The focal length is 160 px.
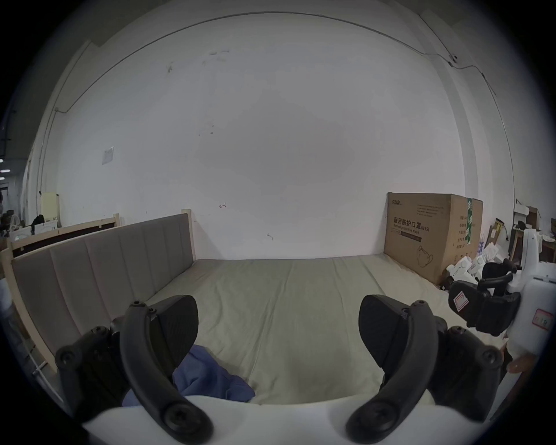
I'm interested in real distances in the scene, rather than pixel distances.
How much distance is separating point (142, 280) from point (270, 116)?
1.252m

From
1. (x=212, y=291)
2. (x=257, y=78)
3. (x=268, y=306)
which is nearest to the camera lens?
(x=268, y=306)

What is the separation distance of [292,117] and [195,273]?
48.18 inches

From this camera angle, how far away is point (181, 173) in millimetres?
1066

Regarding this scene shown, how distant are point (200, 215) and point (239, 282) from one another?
0.602 m

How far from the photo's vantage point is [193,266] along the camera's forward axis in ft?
3.268

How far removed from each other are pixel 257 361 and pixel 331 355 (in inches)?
8.12

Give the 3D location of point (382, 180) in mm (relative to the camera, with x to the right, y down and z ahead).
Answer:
(808, -327, 1081)

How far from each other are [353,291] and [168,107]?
1861 millimetres

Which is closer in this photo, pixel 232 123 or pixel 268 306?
pixel 268 306

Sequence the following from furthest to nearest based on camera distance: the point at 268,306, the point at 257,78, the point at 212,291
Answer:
the point at 257,78 → the point at 212,291 → the point at 268,306

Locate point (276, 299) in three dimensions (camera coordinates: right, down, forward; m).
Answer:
(-0.008, 0.328, 0.660)

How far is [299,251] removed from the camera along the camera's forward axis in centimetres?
116.2

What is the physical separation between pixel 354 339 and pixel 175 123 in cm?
169.0

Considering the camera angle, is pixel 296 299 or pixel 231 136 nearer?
pixel 296 299

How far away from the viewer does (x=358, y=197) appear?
110.5 centimetres

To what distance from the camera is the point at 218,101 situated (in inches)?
38.68

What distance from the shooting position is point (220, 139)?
1.035m

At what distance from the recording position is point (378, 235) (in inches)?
45.46

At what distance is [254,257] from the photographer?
1.167m

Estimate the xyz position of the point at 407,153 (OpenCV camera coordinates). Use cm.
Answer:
(108.4, -58.7, 102.9)

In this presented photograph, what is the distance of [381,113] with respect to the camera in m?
0.976

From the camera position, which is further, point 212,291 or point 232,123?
point 232,123
